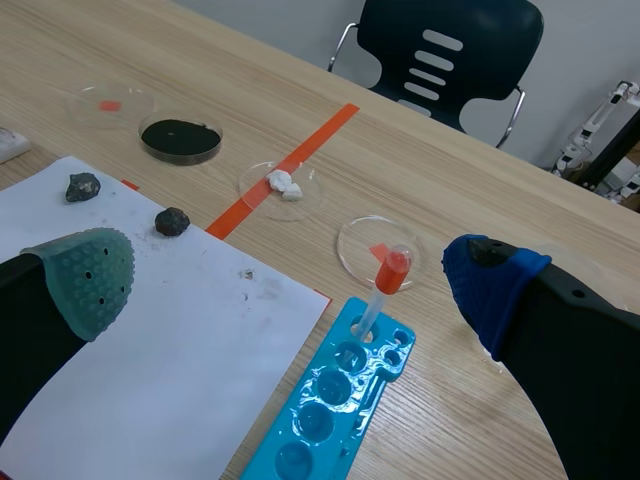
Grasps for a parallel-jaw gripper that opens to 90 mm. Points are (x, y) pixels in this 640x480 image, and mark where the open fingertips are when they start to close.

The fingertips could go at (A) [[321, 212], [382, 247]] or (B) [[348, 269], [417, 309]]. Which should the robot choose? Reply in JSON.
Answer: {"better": "B", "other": "misses"}

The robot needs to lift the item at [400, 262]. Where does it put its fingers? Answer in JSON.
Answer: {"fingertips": [[355, 273], [409, 305]]}

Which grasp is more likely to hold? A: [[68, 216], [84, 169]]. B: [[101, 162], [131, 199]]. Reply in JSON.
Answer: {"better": "A", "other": "misses"}

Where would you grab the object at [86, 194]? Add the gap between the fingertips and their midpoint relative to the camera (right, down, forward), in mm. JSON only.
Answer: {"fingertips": [[52, 198], [114, 186]], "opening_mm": 50, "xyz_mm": [-219, -41, 350]}

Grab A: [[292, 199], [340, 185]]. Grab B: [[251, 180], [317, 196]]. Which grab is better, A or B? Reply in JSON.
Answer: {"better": "B", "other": "finger_hits_object"}

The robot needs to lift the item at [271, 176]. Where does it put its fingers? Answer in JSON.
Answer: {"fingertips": [[271, 163], [297, 216]]}

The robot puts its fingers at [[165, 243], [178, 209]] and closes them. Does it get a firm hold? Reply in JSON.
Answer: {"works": true}

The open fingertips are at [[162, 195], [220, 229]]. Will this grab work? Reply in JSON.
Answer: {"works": false, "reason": "misses"}

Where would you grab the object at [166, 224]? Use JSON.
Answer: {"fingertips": [[166, 251], [176, 203]]}

